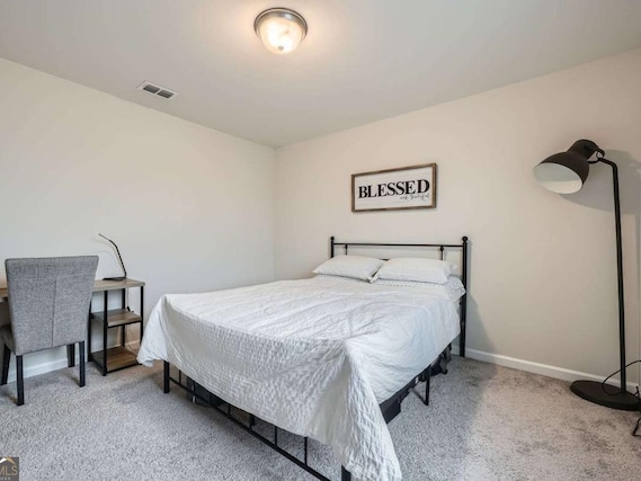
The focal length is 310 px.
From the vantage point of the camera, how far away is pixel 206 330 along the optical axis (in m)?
1.66

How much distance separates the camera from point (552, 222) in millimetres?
2536

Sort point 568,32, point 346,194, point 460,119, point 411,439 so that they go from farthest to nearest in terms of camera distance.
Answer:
point 346,194 → point 460,119 → point 568,32 → point 411,439

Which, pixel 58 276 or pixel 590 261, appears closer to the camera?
pixel 58 276

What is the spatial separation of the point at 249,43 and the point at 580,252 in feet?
9.49

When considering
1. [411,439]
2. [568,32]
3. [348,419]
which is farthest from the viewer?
[568,32]

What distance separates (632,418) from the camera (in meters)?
1.95

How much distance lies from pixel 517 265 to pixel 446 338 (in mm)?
1026

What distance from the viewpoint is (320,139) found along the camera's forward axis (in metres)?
3.98

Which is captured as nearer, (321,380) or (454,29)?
(321,380)

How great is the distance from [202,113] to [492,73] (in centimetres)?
272

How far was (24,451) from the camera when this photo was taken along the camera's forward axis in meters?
1.51

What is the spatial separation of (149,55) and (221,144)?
1.58 m

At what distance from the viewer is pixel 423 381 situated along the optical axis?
2143 mm

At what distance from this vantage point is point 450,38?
81.6 inches

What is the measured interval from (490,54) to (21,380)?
392 centimetres

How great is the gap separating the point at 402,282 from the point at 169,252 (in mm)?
2455

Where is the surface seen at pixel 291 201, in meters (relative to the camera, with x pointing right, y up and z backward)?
(-0.42, 0.56, -4.29)

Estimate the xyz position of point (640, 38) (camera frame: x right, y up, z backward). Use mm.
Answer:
(2130, 1348, -2137)

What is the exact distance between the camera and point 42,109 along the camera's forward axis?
2408mm

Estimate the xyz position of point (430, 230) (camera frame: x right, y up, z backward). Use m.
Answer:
(1.11, 0.10, -3.13)

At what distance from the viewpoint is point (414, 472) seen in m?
1.46
